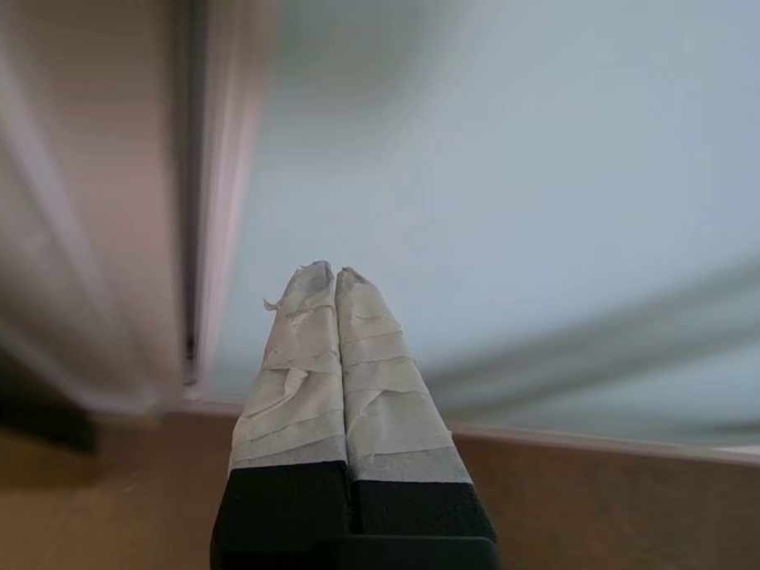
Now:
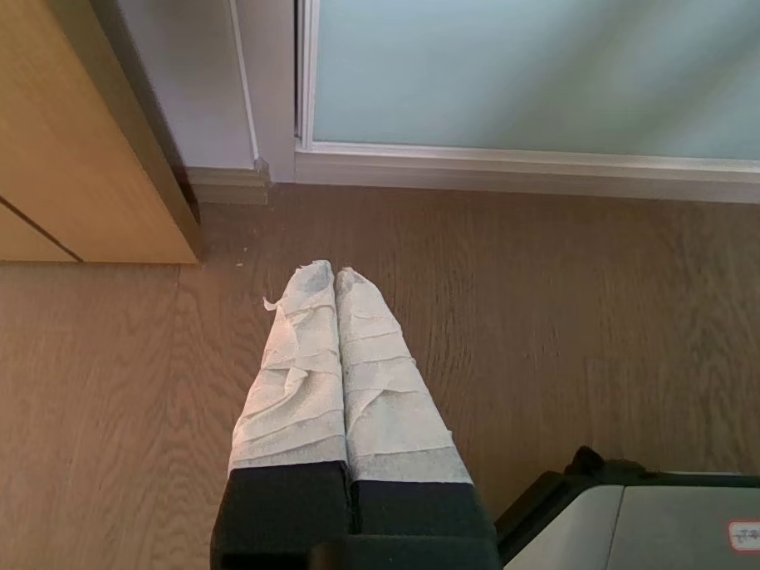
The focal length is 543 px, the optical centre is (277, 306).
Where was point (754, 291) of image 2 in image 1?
[544, 520]
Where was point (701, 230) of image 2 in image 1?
[509, 467]
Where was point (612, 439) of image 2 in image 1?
out of view
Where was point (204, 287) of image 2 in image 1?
[97, 508]
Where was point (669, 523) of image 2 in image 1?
out of view
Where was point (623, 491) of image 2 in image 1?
out of view
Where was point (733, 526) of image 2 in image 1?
out of view
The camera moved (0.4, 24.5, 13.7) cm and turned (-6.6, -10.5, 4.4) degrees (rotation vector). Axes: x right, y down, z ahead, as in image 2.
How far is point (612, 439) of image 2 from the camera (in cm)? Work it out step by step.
Match in image 1: out of view, so can't triangulate
Depth: about 68.4 cm
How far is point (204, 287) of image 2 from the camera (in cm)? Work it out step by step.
Match in image 1: (97, 508)
Lens distortion: small
Corrected for the turn = (97, 508) rotated by (6.6, 10.5, -4.4) degrees = (219, 441)
Shift in y = 441 - 287 = 154 px
Pixels from centre = 441 - 306 = 135 px
Depth = (focal length * move down - pixels from centre * move ahead) / shift = (543 * 24.5 - 135 * 13.7) / 154 = (13303.5 - 1849.5) / 154 = 11454 / 154 = 74.4 cm
